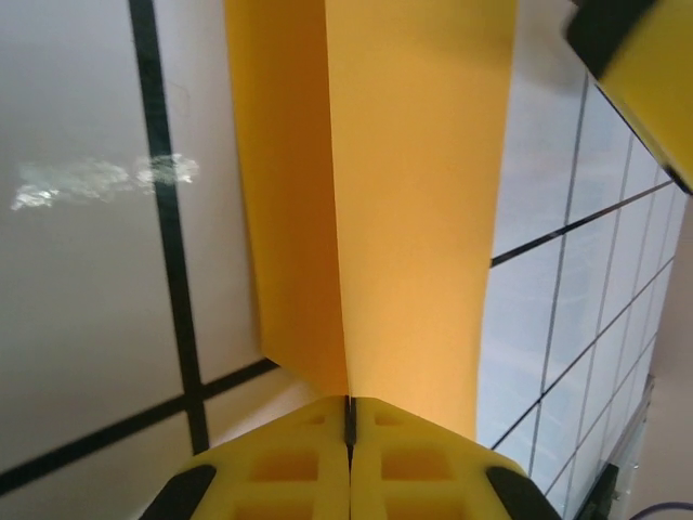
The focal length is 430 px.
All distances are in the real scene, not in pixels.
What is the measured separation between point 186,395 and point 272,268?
0.099 feet

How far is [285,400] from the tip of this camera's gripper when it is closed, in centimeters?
1.8

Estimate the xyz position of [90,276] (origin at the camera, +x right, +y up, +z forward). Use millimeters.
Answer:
(-40, -2, 67)

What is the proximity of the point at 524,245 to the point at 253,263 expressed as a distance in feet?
0.448

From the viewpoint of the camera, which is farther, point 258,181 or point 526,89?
point 526,89

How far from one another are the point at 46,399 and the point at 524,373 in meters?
0.210

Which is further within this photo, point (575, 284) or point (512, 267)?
point (575, 284)

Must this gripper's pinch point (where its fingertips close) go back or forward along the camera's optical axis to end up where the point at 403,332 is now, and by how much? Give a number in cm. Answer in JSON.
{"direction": "forward", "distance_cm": 3.3}

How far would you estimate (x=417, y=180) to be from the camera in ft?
0.380

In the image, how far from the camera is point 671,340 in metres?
0.602

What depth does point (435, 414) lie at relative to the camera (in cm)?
15.4

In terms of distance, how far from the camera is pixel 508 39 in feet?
0.443

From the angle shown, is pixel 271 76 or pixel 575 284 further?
pixel 575 284

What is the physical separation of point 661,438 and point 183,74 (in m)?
0.818

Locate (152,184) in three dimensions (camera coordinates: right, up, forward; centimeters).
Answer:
(-3.2, 1.3, 7.1)

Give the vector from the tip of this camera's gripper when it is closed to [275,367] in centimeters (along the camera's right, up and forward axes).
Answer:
(-1.7, 1.0, 0.5)

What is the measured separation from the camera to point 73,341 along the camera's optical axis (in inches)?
2.65

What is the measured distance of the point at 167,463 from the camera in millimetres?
84

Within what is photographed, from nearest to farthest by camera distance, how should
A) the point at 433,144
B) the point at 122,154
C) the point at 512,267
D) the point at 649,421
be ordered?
the point at 122,154 < the point at 433,144 < the point at 512,267 < the point at 649,421

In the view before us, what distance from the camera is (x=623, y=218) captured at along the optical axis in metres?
0.296

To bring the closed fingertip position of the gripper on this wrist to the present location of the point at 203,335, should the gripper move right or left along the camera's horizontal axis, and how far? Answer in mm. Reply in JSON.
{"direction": "left", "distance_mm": 29}

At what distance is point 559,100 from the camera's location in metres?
0.179

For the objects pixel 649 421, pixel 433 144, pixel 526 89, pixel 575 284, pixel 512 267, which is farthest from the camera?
pixel 649 421

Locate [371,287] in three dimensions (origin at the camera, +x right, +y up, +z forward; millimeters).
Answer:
(7, -6, 111)

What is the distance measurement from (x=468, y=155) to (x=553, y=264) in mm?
113

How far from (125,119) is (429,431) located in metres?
0.071

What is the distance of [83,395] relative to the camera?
70 millimetres
